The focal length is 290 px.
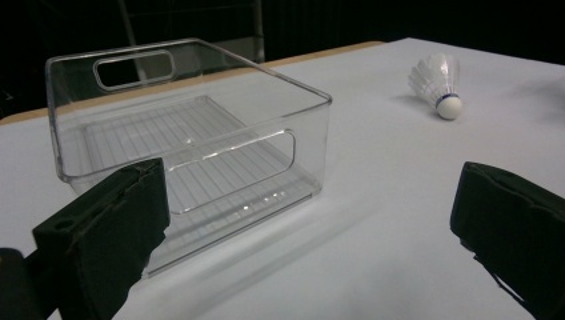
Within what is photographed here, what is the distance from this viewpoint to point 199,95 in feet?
1.318

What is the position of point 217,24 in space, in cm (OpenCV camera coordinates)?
(-32.7, -68.5, 145.6)

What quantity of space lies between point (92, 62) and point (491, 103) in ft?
1.588

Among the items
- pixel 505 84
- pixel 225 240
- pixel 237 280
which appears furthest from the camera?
pixel 505 84

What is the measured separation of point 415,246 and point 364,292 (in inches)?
2.06

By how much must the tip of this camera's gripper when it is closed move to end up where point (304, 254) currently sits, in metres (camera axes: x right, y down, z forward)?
(0.004, 0.052, 0.071)

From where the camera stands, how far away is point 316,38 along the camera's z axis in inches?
62.14

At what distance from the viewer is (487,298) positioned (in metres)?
0.158

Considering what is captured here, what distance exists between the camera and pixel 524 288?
67 millimetres

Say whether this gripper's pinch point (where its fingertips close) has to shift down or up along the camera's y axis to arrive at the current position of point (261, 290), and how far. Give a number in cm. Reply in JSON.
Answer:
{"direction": "down", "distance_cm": 6.6}

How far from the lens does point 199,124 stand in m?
0.332

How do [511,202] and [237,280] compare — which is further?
[237,280]

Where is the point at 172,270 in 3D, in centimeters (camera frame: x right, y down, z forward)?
(-6.7, 6.7, 17.6)

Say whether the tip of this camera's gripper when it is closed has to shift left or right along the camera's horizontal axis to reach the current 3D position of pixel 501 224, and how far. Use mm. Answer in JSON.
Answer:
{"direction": "right", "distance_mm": 45}

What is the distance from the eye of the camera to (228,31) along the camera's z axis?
4.873 ft

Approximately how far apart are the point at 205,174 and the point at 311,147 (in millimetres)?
105

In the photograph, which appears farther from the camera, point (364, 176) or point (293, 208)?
point (364, 176)

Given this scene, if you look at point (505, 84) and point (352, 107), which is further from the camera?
point (505, 84)

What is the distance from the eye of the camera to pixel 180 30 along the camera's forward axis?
1436 millimetres

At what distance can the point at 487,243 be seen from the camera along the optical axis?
75 mm

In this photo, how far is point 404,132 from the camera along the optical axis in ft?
1.029

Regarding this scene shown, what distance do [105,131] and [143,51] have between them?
10.1cm

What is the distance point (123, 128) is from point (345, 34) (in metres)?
1.428

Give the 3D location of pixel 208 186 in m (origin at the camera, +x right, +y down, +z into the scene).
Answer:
(-0.062, 0.021, 0.240)

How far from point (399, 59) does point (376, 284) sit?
0.485 meters

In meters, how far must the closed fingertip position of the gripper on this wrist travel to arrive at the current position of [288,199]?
0.102

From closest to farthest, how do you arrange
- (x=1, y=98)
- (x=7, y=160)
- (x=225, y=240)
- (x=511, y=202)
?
(x=511, y=202) < (x=225, y=240) < (x=7, y=160) < (x=1, y=98)
